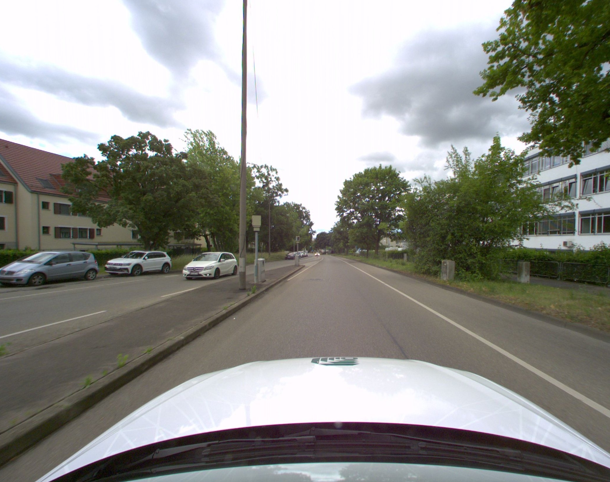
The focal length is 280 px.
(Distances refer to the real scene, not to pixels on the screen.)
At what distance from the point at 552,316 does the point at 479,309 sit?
1.56 metres

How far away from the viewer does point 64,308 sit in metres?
8.36

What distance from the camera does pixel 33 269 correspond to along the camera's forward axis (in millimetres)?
14276

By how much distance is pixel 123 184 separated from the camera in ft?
71.5

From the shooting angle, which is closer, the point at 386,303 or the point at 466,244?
the point at 386,303

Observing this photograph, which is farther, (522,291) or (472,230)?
(472,230)

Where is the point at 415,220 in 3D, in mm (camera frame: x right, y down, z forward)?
(6215, -1117, 15464)

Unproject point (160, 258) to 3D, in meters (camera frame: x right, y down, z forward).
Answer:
(-10.32, 1.29, 21.66)

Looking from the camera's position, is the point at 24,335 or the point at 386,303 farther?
the point at 386,303

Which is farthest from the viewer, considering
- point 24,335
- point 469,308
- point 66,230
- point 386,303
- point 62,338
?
point 66,230

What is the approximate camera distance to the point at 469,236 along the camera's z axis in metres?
12.6

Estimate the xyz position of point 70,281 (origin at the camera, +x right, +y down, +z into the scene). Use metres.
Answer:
(-11.96, 2.11, 15.84)

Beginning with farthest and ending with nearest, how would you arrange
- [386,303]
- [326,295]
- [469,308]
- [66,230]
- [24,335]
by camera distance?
[66,230]
[326,295]
[386,303]
[469,308]
[24,335]

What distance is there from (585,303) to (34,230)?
151ft

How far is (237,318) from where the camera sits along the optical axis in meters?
6.61

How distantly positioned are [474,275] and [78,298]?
15.2 meters

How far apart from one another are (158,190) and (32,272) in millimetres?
10134

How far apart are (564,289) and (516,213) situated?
13.0 feet

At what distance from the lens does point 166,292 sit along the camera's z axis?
11.2 metres

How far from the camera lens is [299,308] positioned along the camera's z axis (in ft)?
24.9

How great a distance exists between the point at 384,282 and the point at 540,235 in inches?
1154

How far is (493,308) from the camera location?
7.03 meters

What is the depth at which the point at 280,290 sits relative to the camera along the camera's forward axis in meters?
11.0
